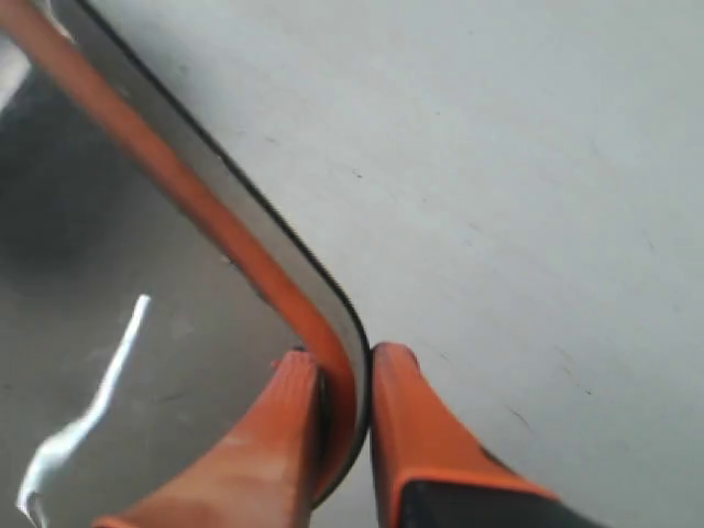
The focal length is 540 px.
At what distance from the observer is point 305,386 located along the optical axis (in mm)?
96

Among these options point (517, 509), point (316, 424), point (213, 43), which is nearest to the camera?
point (517, 509)

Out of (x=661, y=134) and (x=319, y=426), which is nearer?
(x=319, y=426)

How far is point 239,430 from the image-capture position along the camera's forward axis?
0.08 metres

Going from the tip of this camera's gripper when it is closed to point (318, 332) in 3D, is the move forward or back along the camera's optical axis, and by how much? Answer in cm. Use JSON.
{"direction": "back", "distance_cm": 1.8}

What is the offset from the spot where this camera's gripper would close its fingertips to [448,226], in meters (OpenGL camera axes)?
(0.053, 0.040, -0.172)

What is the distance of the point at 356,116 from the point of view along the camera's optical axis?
29.0cm

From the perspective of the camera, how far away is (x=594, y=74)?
29.4 cm

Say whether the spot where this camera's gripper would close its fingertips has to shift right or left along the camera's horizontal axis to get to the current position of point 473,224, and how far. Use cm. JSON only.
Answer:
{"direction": "right", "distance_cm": 6.7}

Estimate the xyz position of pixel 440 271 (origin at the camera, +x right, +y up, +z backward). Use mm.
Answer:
(49, -16, -292)

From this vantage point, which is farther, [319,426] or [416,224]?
[416,224]

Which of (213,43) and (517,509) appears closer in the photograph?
(517,509)

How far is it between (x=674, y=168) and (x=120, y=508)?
0.34m

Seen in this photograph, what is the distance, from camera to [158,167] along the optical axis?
9.1 cm

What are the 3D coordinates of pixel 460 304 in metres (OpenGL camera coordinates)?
(0.059, -0.034, -0.293)

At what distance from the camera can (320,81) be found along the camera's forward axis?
0.29 metres

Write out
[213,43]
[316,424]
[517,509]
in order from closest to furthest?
[517,509] < [316,424] < [213,43]

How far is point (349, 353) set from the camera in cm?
10.5

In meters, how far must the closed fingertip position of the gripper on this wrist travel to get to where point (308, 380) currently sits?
0.02

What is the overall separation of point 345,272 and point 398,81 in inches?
4.16

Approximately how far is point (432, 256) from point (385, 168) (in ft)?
0.18

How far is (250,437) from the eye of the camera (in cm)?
8.0

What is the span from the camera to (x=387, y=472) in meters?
0.09

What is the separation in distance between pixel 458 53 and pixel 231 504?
0.27m

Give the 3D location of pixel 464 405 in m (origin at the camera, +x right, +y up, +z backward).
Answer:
(0.061, -0.089, -0.293)

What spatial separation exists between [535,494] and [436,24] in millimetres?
268

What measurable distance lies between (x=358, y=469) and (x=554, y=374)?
117 mm
